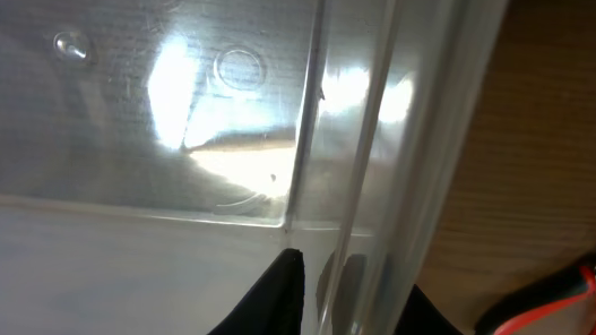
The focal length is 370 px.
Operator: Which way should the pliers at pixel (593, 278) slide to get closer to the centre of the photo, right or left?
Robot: left
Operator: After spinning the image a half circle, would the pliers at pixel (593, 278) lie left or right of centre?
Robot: left
